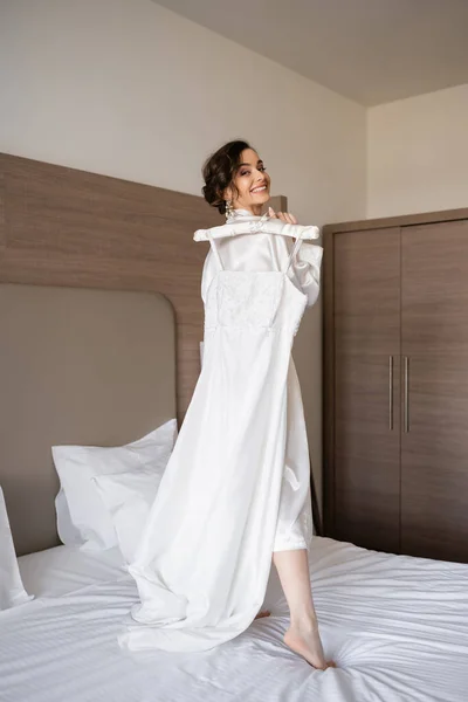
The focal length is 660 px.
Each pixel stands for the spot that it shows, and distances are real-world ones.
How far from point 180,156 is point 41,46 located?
2.44 ft

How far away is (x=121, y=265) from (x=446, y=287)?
160 centimetres

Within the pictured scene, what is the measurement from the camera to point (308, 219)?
11.9 feet

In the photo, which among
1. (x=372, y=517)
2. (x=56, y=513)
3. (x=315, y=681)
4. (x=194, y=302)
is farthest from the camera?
(x=372, y=517)

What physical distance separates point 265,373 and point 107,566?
2.92 ft

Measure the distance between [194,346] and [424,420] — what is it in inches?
49.1

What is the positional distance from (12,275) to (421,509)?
2245 mm

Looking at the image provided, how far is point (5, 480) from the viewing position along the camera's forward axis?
209cm

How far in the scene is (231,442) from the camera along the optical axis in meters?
1.67

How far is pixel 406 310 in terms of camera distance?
3.34 metres

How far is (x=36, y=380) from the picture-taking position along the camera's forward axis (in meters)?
2.19

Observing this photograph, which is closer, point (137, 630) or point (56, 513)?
point (137, 630)

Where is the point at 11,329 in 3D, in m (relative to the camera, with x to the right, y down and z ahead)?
(-0.71, -0.07, 2.11)

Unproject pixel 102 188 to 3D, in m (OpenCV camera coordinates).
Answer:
(-0.49, -0.60, 2.47)

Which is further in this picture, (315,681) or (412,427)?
(412,427)

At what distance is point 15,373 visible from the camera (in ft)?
6.99

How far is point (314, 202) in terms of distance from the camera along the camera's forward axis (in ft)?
12.0

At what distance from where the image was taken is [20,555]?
2.13m

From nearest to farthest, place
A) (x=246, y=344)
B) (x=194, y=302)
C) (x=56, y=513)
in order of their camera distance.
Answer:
(x=246, y=344) → (x=56, y=513) → (x=194, y=302)

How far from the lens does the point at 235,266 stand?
1.80 metres

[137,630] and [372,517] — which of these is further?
[372,517]

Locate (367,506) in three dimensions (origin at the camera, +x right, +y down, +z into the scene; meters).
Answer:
(0.70, 0.81, 3.48)

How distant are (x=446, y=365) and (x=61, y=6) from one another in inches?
88.7
